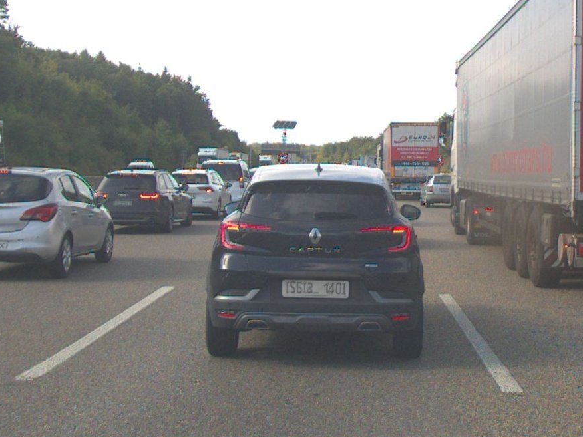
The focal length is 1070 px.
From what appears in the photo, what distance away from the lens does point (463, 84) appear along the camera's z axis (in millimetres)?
24014

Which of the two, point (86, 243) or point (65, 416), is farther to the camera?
point (86, 243)

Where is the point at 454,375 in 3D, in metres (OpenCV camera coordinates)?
(1.24, 1.14, 8.13)

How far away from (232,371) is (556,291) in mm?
6871

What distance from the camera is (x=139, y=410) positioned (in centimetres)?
709

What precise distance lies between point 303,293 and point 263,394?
1.15 m

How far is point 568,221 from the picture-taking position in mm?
11751

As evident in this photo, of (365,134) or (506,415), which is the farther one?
(365,134)

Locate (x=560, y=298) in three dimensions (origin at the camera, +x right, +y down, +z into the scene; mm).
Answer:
(3307, 953, 13054)

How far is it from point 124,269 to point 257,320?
8.58 meters

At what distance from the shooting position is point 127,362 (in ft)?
28.5

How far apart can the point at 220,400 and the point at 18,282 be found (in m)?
8.08

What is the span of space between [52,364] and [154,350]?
0.92m

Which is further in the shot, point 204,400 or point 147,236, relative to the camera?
point 147,236

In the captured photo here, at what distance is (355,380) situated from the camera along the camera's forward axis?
8.01 meters

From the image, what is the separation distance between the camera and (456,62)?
80.6 ft

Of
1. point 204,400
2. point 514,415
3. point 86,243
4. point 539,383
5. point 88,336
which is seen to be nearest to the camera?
point 514,415

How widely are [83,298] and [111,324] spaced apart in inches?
88.9

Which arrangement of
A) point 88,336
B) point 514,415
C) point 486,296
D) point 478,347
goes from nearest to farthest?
point 514,415, point 478,347, point 88,336, point 486,296

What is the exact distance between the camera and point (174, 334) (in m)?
10.2

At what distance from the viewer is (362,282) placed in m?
8.40

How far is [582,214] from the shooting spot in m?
11.5

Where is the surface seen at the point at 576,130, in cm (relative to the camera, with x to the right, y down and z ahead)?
(312, -92, 1155)
